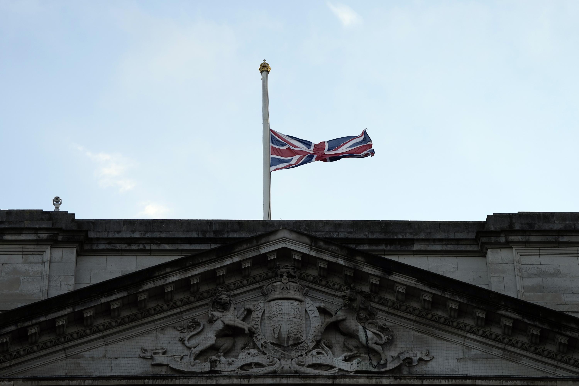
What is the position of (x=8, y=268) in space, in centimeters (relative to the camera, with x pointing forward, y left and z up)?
(3148, 728, -196)

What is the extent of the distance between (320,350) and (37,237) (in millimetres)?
8622

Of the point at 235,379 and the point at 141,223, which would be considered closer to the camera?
the point at 235,379

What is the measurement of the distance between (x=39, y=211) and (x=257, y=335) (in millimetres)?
7704

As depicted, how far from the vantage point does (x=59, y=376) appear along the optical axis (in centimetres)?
2733

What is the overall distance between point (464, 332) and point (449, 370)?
1.06 m

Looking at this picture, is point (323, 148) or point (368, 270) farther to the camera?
point (323, 148)

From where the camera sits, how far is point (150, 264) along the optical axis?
31922mm

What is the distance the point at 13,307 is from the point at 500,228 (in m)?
12.8

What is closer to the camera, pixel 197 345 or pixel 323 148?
pixel 197 345

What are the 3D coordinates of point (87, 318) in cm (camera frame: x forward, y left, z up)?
(2811, 469, -290)

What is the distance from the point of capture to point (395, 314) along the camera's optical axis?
2866 centimetres

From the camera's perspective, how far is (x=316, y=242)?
28.8m

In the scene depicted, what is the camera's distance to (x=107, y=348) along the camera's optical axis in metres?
28.2

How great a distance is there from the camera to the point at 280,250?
1139 inches

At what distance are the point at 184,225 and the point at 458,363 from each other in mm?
8541

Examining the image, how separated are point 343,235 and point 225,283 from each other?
14.8 ft

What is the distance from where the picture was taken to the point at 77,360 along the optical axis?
27969 mm

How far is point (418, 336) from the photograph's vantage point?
2844 cm

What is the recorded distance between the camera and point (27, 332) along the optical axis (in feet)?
91.1

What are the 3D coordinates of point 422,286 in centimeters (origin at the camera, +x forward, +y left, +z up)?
(2844, -313, -218)
